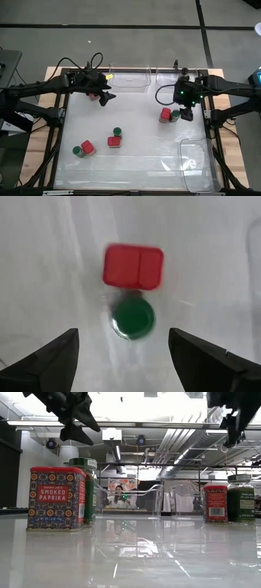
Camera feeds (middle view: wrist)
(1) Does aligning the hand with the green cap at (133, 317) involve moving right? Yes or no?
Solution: Yes.
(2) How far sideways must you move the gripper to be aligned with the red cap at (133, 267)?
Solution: 0.019m to the right.
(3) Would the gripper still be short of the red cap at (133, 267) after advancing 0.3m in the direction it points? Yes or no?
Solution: No.
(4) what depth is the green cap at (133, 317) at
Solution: 0.192m.
